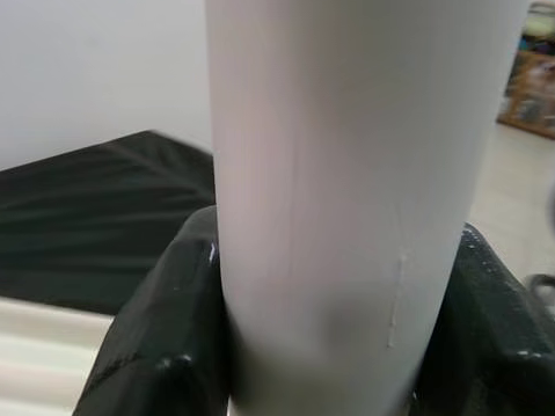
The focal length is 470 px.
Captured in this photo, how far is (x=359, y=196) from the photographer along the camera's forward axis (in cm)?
5.2

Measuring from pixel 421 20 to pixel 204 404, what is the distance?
50mm

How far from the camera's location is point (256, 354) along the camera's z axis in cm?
6.5

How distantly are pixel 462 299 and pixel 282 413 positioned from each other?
2.9 centimetres

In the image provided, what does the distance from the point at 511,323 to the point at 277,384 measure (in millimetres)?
30

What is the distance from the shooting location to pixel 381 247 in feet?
0.178

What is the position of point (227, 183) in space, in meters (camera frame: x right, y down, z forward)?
(-0.006, -0.003, 0.057)

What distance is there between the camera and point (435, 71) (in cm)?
5.1

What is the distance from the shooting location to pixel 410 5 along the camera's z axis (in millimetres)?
47

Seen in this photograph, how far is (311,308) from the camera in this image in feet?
0.190

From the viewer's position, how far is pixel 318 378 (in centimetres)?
6.3

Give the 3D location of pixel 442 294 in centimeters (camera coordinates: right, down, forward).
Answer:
(2.1, 1.1, 6.3)

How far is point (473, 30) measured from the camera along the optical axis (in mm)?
50

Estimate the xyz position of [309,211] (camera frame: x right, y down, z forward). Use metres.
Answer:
(0.004, 0.000, 0.053)

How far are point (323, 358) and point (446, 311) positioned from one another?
0.018 m

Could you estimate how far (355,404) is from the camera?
65 mm
